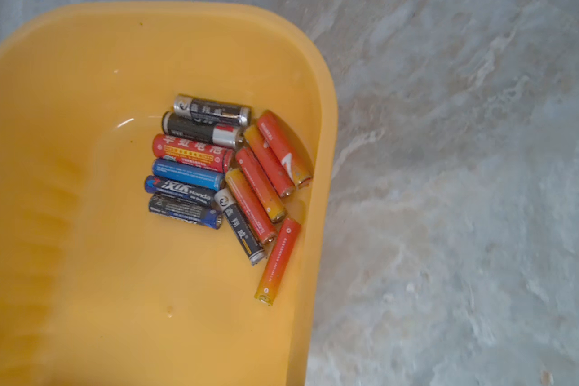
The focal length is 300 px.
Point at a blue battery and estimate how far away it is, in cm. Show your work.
Location: (184, 173)
Opposite edges: (153, 165), (222, 183)
Size in the image = √((222 - 153)² + (183 - 165)²) = 71 px
Actual size ≈ 4.4 cm
Distance from the camera = focal length · actual size / size in the image = 300 · 4.4 / 71 = 18.6 cm
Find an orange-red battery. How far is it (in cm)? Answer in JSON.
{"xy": [280, 255], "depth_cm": 16.6}
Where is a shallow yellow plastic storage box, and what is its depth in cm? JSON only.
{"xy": [127, 347], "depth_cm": 17.5}
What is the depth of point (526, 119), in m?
0.19
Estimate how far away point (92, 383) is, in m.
0.17
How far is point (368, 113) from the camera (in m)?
0.22
